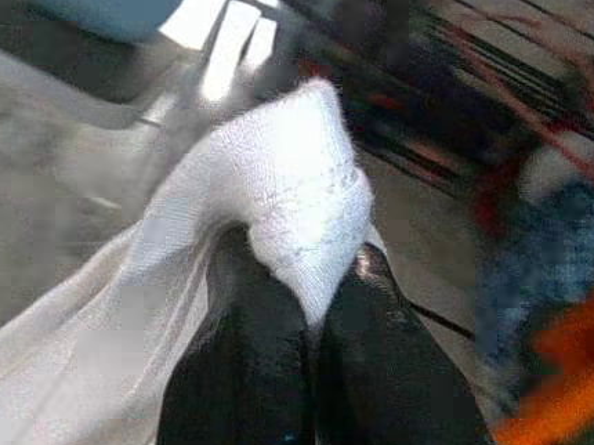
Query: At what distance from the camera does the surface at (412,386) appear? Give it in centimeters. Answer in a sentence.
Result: In camera coordinates, the surface at (412,386) has a depth of 6.2 centimeters.
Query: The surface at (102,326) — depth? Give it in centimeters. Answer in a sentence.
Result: The distance between the lens and the surface at (102,326) is 11.1 centimeters.
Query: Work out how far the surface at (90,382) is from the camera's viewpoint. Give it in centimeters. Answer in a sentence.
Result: The surface at (90,382) lies at roughly 11.1 centimeters from the camera.
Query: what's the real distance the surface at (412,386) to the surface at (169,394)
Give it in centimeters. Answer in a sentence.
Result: The vector from the surface at (412,386) to the surface at (169,394) has a length of 2.8 centimeters.
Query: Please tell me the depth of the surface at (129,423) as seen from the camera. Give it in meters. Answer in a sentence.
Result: Relative to the camera, the surface at (129,423) sits at a depth of 0.107 meters.
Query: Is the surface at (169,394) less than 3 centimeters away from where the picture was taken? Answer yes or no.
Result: no
